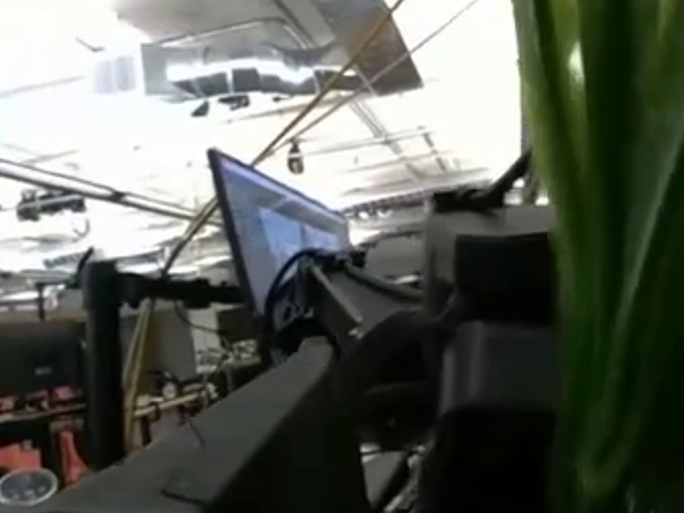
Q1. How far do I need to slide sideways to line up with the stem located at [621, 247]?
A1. Right: 0.6 in.

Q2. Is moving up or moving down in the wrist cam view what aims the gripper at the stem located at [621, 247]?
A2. Up.

